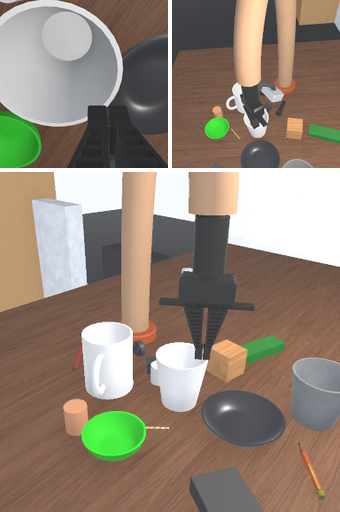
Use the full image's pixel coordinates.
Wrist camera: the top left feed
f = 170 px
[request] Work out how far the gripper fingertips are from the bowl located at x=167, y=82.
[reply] Around 5.1 in, I'd say.
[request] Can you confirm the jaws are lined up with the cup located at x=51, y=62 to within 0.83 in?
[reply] no
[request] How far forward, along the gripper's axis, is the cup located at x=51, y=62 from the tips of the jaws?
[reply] 3.2 in in the pointing direction.
